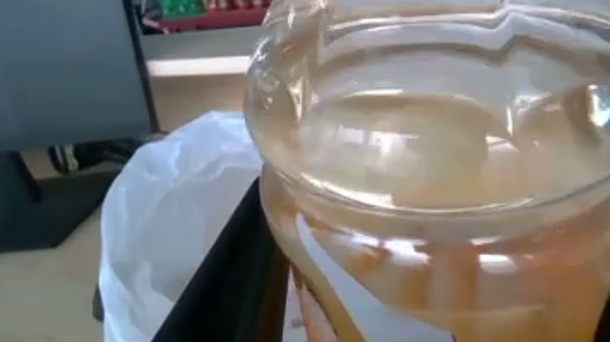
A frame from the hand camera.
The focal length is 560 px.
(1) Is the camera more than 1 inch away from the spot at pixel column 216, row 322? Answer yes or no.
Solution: Yes.
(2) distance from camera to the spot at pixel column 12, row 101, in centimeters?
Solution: 72.6 centimeters.
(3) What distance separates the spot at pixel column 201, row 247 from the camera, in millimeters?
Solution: 522 millimeters.
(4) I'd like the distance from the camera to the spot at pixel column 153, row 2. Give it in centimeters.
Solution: 235.3 centimeters.
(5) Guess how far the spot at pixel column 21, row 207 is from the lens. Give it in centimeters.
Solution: 81.9 centimeters.
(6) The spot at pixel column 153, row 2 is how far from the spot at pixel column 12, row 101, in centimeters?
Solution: 174.5 centimeters.
